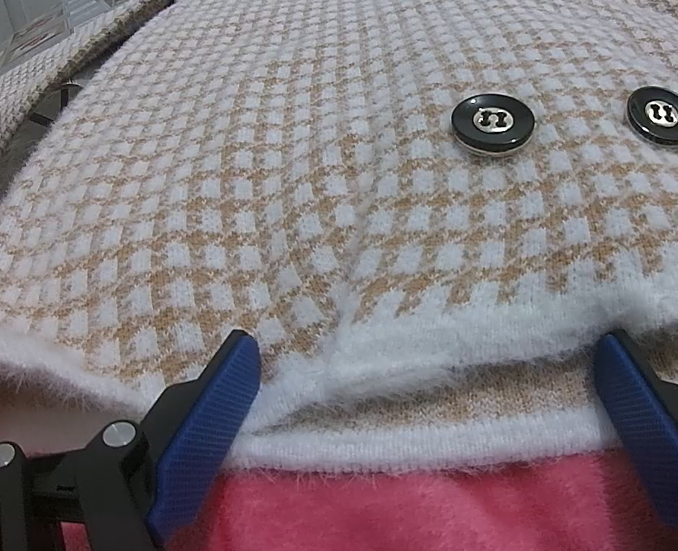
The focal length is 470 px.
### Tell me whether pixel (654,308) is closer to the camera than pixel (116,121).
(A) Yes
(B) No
(A)

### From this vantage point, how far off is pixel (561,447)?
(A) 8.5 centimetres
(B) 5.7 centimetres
(A)

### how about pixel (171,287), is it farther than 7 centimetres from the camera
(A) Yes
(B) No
(A)

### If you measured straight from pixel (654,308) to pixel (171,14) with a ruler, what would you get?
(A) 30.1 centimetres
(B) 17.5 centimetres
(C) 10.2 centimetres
(A)

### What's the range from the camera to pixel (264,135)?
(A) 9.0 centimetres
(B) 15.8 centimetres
(B)

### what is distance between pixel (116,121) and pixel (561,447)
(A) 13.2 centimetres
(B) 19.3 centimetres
(B)

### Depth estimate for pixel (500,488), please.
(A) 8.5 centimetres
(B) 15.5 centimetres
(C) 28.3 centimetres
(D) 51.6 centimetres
(A)

